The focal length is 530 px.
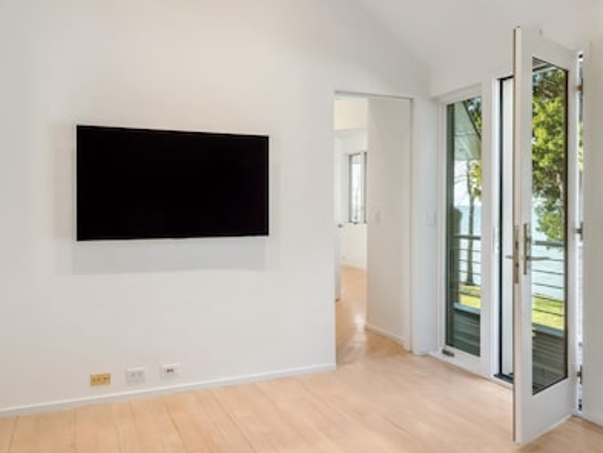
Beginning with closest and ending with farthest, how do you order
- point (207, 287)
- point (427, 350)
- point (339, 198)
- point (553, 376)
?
point (553, 376) → point (207, 287) → point (427, 350) → point (339, 198)

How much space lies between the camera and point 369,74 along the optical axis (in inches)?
174

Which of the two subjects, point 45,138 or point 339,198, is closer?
point 45,138

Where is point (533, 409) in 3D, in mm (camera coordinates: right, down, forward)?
(1314, 1034, 2974)

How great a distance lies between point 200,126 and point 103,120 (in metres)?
0.65

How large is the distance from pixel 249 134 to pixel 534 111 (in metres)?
1.97

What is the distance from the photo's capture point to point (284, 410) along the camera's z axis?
347 cm

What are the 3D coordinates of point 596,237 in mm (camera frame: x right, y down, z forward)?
(1810, 66, 3206)

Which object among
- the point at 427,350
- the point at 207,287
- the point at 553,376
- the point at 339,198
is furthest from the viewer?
the point at 339,198

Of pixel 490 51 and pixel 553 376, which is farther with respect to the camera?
pixel 490 51

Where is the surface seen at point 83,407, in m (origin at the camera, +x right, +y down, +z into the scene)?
(-1.44, 1.20, 3.54)

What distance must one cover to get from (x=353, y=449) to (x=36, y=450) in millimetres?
1735

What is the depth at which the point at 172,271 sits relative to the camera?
377 cm

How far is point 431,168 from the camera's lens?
470 cm

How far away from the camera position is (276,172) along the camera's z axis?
13.4 feet

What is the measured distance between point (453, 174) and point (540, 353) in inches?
75.5

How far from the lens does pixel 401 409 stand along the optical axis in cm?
348

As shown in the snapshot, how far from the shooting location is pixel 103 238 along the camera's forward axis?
350cm

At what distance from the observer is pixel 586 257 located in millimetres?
3251

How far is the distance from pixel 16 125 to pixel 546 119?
3311 millimetres

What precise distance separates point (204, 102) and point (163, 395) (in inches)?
83.1

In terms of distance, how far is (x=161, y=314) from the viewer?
3.75 meters

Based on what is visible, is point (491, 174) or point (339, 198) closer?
point (491, 174)
